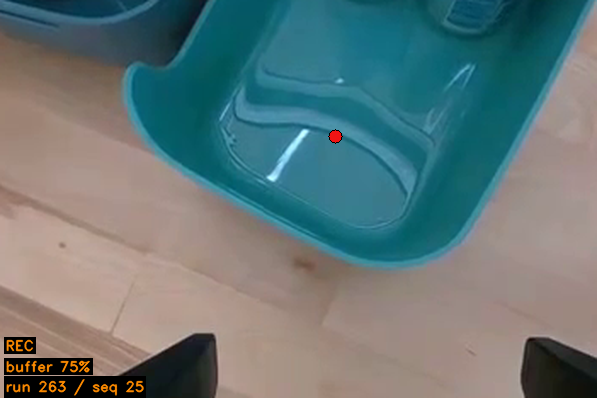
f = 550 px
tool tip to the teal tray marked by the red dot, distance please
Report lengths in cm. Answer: Around 19.4 cm
